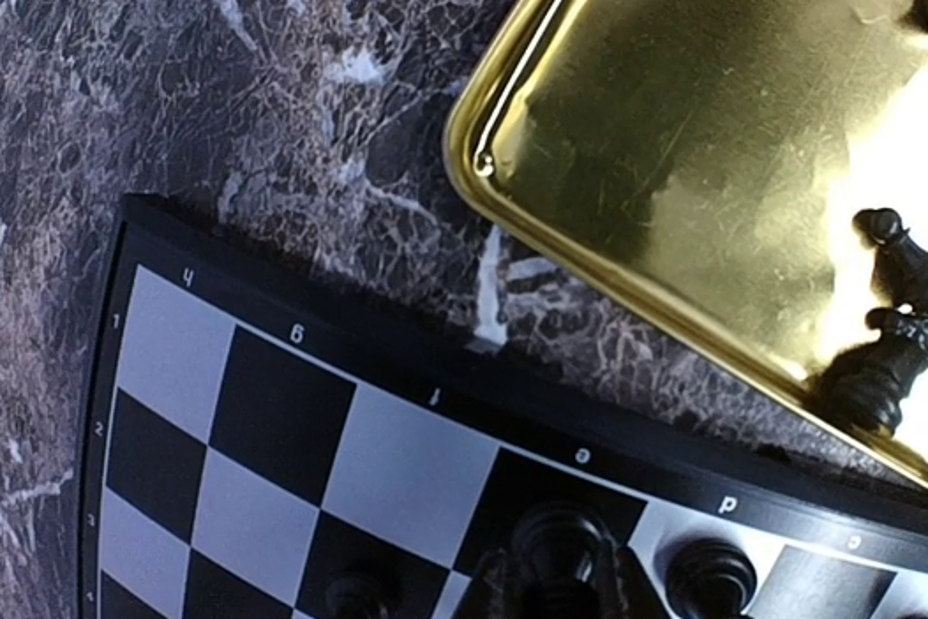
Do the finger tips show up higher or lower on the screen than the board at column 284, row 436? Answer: Lower.
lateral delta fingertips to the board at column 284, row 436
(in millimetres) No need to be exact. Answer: Left 59 mm.
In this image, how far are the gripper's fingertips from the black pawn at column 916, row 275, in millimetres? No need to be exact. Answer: About 94 mm.
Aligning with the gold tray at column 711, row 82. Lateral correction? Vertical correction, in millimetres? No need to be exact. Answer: Right 33 mm, then up 70 mm.
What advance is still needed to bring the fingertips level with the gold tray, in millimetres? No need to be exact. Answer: About 67 mm.
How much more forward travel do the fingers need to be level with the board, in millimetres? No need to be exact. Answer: About 30 mm.
